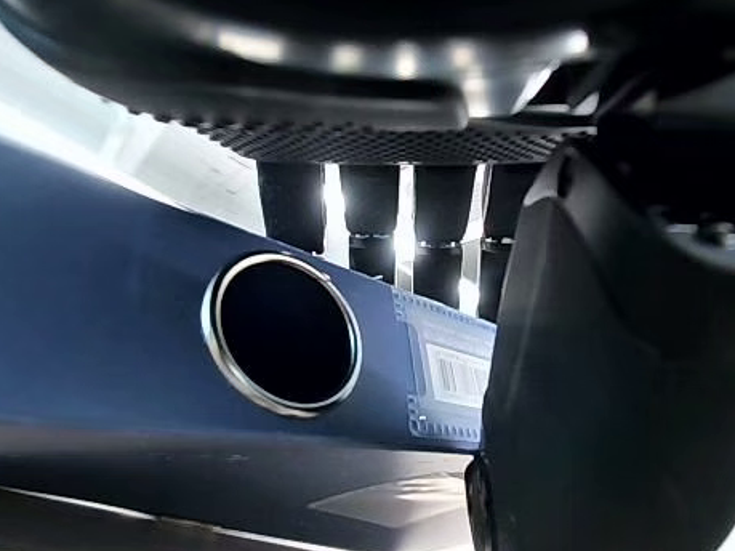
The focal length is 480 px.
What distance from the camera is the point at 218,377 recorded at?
0.075 m

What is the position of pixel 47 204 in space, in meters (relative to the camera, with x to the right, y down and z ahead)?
(-0.045, -0.010, 0.072)

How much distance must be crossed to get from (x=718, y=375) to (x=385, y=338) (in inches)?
2.35

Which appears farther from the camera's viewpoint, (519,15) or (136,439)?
(136,439)

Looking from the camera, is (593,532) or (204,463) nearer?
(593,532)

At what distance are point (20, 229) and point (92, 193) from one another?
10 millimetres

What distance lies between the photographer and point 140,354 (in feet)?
0.231

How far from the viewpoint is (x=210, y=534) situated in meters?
0.120

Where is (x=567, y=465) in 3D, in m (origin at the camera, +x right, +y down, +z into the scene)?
(0.025, 0.024, 0.058)

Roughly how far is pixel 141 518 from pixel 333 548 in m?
0.065

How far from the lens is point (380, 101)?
0.060m

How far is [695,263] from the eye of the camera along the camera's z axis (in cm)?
4.3

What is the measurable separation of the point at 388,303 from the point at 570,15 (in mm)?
64

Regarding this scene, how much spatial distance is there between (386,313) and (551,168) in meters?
0.048

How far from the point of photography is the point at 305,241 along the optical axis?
13.3 centimetres

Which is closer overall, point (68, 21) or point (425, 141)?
point (68, 21)

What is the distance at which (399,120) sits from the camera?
0.064 metres

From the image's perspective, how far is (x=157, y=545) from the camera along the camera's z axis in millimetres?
108

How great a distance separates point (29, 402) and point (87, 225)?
26mm

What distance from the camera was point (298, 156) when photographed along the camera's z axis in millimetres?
82

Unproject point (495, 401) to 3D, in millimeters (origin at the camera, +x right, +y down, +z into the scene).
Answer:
(20, 19, 71)
